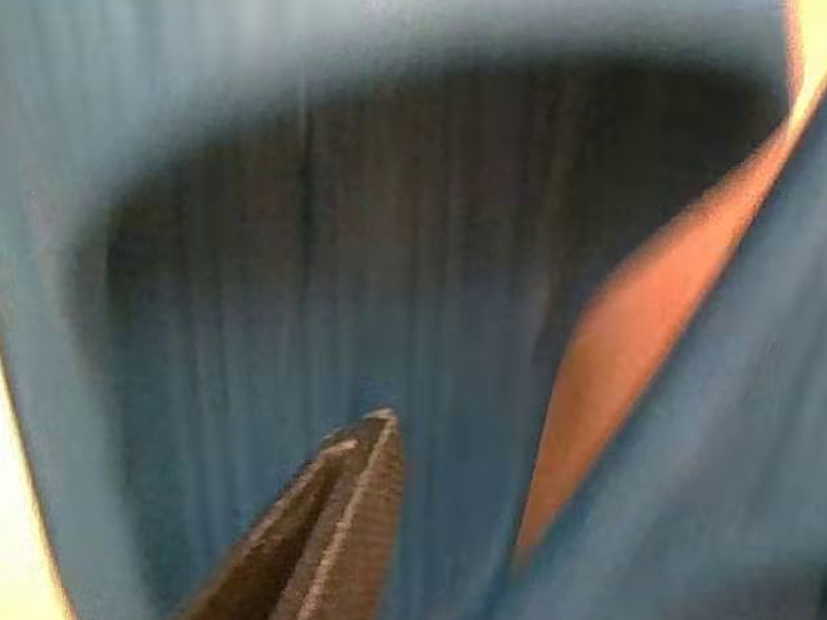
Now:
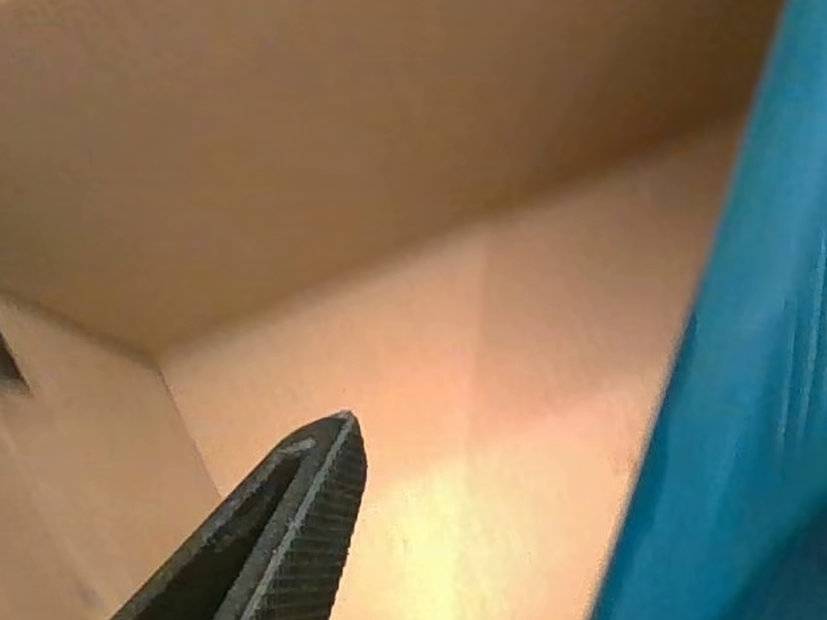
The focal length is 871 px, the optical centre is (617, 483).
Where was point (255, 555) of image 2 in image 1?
on the gripper
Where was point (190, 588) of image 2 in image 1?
on the gripper
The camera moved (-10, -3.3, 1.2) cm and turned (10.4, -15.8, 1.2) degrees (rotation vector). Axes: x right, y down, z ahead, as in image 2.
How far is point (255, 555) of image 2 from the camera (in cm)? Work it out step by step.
In image 1: it moves with the camera, so can't triangulate
Estimated depth ≈ 9.2 cm
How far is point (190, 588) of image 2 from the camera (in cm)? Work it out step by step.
In image 1: it moves with the camera, so can't triangulate
Estimated depth ≈ 8.7 cm
